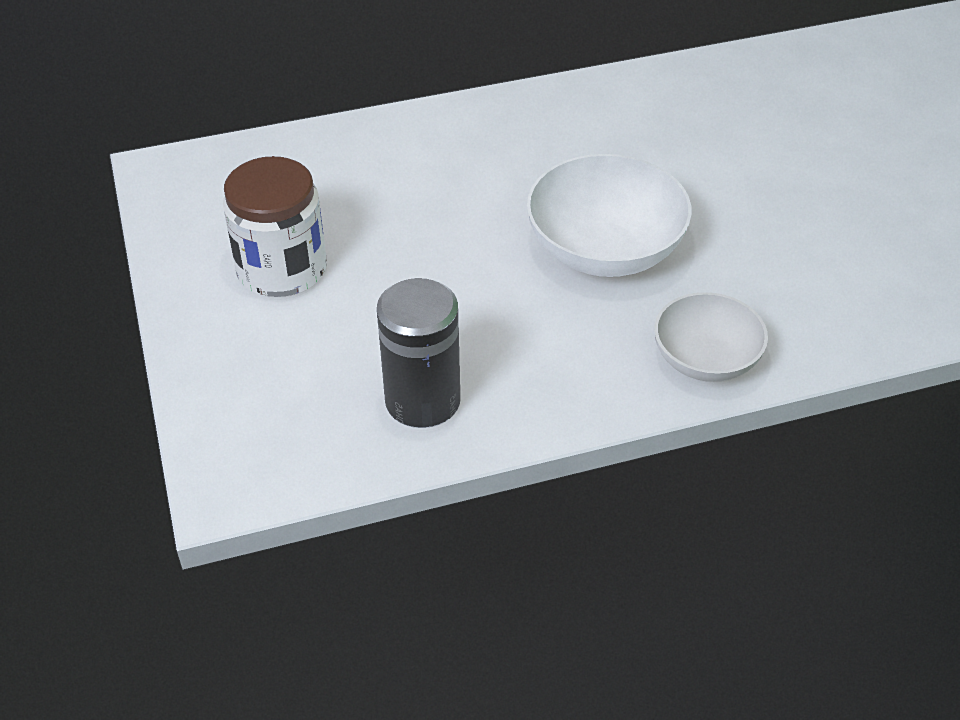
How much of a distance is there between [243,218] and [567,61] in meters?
1.598

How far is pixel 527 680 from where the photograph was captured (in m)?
1.689

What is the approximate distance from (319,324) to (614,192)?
0.327 m

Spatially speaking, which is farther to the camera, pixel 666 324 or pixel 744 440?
pixel 744 440

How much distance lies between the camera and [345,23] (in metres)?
2.733

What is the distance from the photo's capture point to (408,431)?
1.115m

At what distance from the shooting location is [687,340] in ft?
3.873

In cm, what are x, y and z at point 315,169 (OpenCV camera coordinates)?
(-17.2, -19.9, 135.7)

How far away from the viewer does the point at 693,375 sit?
3.691 feet

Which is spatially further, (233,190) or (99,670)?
(99,670)

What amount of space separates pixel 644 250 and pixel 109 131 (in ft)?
5.045

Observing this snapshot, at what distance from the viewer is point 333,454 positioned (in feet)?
3.604

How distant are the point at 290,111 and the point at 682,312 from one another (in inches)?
59.71

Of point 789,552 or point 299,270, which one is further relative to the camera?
point 789,552

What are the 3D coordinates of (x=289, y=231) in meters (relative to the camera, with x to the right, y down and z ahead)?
(-0.171, -0.115, 1.166)

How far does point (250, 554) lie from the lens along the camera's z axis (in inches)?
71.85

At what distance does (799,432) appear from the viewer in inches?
77.53

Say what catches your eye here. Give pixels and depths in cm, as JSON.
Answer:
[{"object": "can", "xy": [419, 352], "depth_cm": 104.3}]
